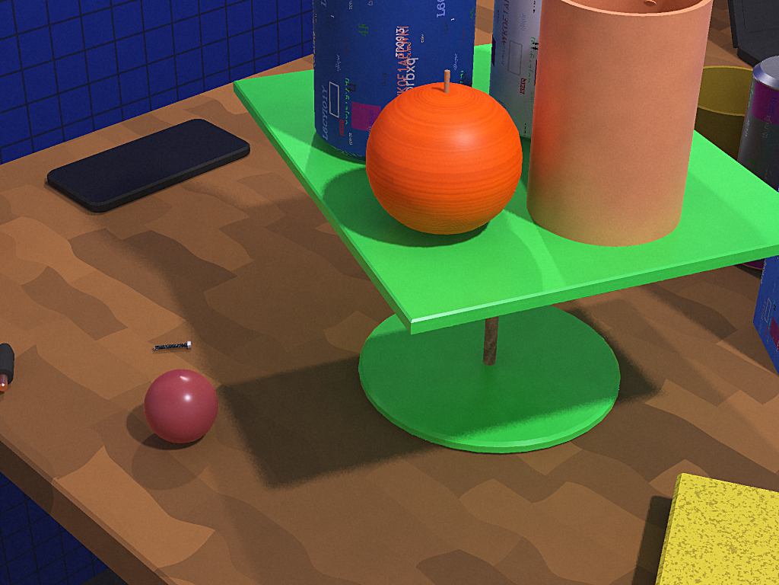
Distance between the phone at (147, 164) and the ball at (180, 406) please
[A] 8 in
[B] 13 in
[B]
Which lies at a shorter distance from the camera: the mug at (615, 116) or the phone at (147, 164)?
[A] the mug
[B] the phone
[A]
The mug at (615, 116) to the bolt at (173, 346), how far?
[A] 4 in
[B] 7 in
[C] 23 in
[D] 13 in
[D]
